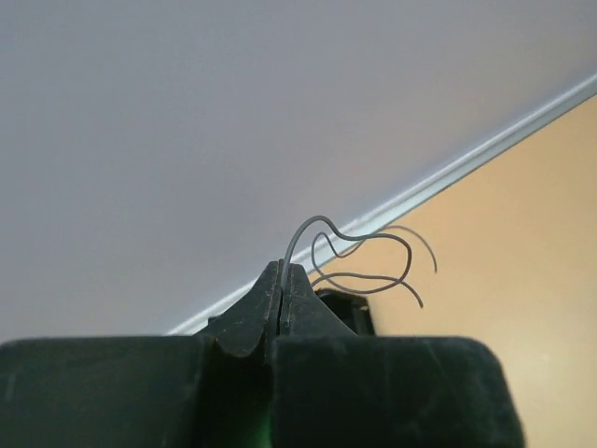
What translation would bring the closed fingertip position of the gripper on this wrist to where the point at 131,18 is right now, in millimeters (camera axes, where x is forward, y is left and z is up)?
(79, 101, 150)

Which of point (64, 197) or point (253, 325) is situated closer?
point (253, 325)

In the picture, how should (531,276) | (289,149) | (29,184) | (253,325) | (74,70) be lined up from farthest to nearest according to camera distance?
(531,276) → (289,149) → (29,184) → (74,70) → (253,325)

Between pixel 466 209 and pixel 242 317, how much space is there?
479 mm

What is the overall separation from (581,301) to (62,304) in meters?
0.561

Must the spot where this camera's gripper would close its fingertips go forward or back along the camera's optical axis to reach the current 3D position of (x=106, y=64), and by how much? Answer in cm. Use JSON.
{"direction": "forward", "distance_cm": 9.1}

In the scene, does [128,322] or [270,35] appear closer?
[270,35]

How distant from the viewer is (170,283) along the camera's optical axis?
16.97 inches

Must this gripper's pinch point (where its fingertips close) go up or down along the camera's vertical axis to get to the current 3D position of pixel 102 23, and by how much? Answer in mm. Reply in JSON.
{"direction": "up", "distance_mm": 143}

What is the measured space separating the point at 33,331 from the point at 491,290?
510mm

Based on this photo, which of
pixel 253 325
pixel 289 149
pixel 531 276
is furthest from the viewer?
pixel 531 276

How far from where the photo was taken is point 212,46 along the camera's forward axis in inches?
10.45

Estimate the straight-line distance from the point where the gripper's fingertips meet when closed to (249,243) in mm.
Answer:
309

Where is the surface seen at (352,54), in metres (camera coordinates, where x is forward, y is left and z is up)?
(0.331, -0.047, 0.159)

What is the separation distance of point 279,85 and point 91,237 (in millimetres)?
217

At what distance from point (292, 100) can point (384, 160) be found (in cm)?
18.1

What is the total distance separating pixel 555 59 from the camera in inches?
19.66

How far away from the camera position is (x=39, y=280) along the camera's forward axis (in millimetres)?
334

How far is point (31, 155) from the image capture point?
25.5cm

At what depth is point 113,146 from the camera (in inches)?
11.03

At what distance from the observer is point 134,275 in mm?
393

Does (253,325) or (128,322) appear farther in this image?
(128,322)

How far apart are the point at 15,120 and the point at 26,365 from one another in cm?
27.3

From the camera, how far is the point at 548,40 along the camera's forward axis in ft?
1.517

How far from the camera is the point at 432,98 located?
431mm

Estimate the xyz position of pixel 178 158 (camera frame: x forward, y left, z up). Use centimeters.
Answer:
(31.7, 10.7, 6.2)

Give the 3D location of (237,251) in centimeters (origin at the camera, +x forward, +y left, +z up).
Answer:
(45.3, 7.9, -2.8)
